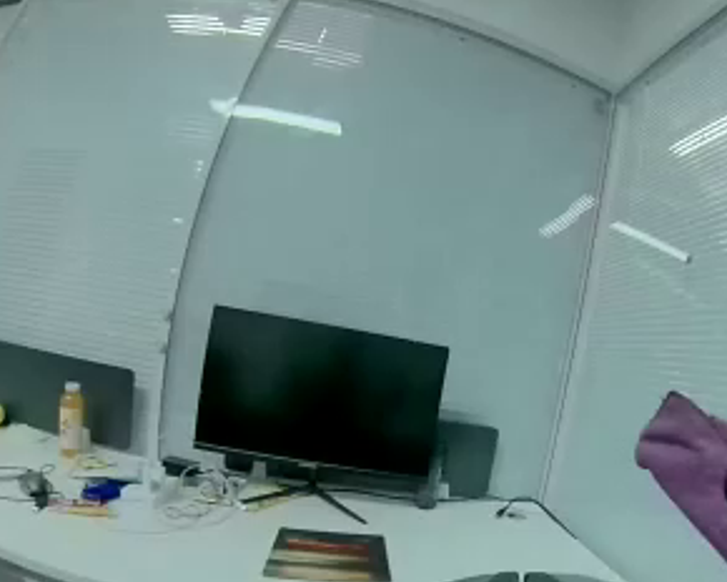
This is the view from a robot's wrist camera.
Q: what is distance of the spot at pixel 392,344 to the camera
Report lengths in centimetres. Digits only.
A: 97.3
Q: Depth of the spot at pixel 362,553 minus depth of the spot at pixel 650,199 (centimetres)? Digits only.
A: -21.4
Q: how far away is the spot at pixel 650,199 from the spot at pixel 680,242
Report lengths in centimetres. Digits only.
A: 23.1
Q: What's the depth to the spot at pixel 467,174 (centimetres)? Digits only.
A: 123.1
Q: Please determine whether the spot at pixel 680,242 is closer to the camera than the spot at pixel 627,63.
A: yes
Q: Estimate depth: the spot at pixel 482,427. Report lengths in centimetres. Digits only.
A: 105.8
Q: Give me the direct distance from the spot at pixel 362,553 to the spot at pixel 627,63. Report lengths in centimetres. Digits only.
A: 183.0
